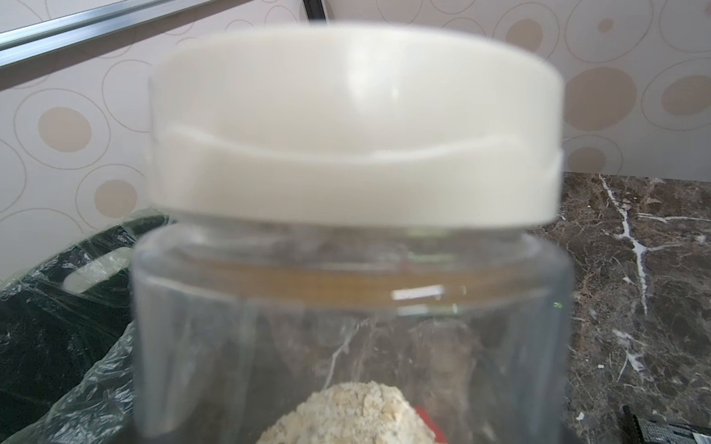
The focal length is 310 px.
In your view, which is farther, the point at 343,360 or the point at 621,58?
the point at 621,58

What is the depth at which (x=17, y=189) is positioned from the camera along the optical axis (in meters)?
0.40

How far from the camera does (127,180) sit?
49.9 centimetres

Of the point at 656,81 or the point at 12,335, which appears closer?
the point at 12,335

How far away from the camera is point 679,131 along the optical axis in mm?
520

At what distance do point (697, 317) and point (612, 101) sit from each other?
1.161ft

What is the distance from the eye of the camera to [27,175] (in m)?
0.40

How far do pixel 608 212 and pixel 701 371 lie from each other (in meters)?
0.23

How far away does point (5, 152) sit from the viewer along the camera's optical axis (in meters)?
0.38

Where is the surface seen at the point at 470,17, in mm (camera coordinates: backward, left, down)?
(-577, -214, -358)

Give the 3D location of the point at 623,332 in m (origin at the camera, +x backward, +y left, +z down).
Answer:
(-0.357, -0.289, 0.111)

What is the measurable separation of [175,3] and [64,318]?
1.496 feet

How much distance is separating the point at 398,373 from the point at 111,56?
1.952 ft

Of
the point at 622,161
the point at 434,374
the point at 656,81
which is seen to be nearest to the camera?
the point at 434,374

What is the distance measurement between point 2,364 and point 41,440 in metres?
0.18

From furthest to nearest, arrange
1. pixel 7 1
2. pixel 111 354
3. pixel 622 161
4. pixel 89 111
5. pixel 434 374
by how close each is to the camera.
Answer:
pixel 622 161 > pixel 89 111 > pixel 7 1 > pixel 111 354 > pixel 434 374

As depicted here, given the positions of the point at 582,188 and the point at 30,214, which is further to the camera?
the point at 582,188

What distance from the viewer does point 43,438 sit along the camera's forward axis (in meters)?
0.14

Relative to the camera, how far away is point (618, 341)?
0.35 metres

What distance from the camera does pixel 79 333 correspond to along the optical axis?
29.6cm

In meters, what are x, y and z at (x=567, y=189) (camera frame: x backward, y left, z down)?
(-0.544, -0.358, -0.053)

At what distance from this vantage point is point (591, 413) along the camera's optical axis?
1.020 feet

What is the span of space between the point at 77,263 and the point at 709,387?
0.59m
